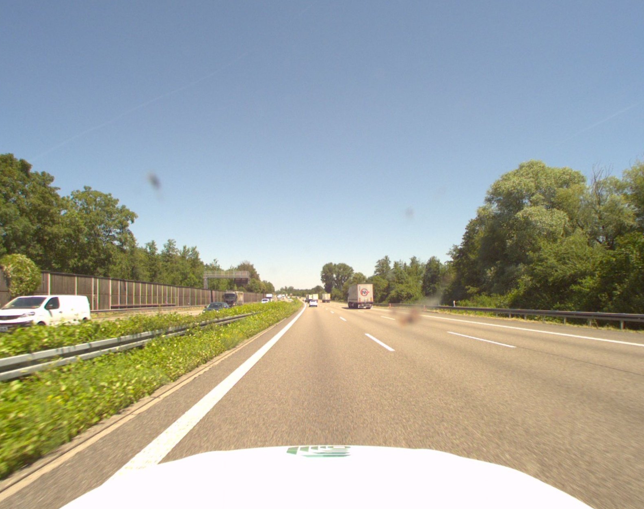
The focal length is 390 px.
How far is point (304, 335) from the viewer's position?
16896mm

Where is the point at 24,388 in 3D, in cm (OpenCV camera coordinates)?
(-400, 178, 502)

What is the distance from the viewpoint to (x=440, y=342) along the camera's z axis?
13.2 metres

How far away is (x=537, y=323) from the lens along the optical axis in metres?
21.8

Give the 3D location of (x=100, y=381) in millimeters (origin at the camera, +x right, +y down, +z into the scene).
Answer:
(-3506, 1990, 5968)

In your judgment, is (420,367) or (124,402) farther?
(420,367)

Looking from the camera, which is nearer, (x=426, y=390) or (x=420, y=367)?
(x=426, y=390)

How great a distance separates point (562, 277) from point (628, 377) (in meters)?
21.2

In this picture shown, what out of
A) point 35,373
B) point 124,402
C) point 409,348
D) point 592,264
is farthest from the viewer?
point 592,264

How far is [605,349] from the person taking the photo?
35.1 feet

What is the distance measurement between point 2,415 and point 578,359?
1082 cm

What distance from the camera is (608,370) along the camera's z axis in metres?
7.87

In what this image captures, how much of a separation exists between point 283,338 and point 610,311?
1720 cm

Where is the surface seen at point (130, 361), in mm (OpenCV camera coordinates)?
(-4021, 2222, 7957)

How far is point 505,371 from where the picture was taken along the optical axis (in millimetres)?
7779

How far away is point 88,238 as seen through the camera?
146 feet

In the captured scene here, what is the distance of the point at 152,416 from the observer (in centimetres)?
513

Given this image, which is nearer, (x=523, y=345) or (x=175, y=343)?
(x=175, y=343)

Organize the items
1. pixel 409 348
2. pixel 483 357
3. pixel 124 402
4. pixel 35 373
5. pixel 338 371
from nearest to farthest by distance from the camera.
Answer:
pixel 124 402, pixel 35 373, pixel 338 371, pixel 483 357, pixel 409 348

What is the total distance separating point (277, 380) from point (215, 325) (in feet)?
30.6

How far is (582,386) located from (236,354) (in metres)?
8.40

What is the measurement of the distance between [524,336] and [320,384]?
1095 centimetres

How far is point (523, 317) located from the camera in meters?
26.3
